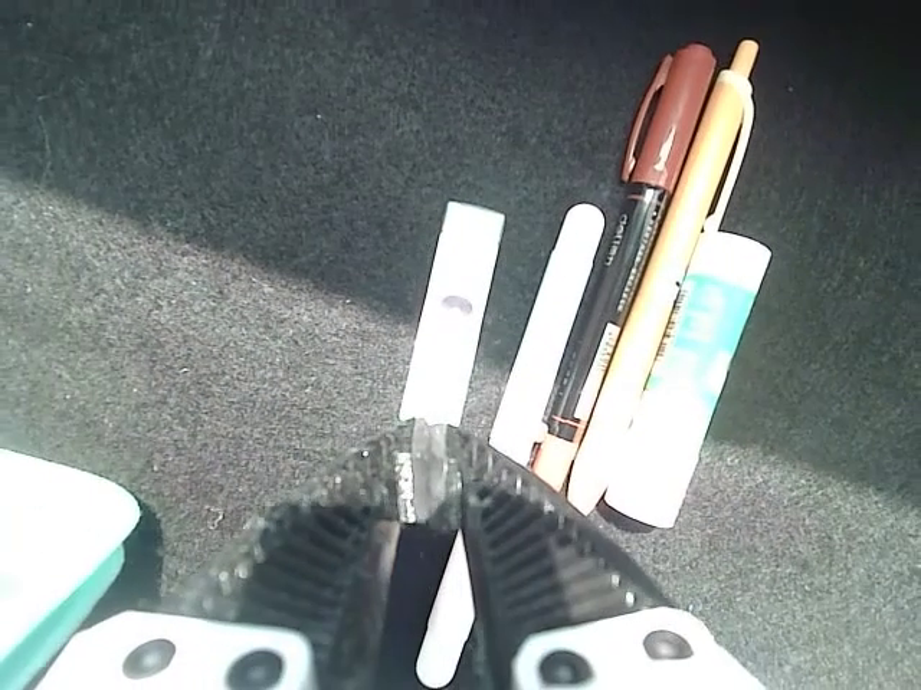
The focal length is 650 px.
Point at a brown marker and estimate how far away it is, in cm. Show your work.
Location: (643, 216)
Opposite edges: (598, 256), (642, 271)
Apparent span = √((642 − 598)² + (271 − 256)²) = 46 px
True span ≈ 1.4 cm
Distance from the camera = focal length × true span / apparent span = 650 × 1.4 / 46 = 19.8 cm
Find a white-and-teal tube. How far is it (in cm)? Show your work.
Location: (698, 390)
Opposite edges: (634, 518), (742, 236)
Apparent span = √((742 − 634)² + (518 − 236)²) = 302 px
True span ≈ 8.6 cm
Distance from the camera = focal length × true span / apparent span = 650 × 8.6 / 302 = 18.5 cm
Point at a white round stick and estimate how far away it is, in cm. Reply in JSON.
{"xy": [554, 308], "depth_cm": 19.1}
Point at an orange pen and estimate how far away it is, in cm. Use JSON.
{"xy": [690, 245], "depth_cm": 18.7}
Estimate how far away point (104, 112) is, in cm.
19.3
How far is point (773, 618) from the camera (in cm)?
20.2
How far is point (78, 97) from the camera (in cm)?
19.4
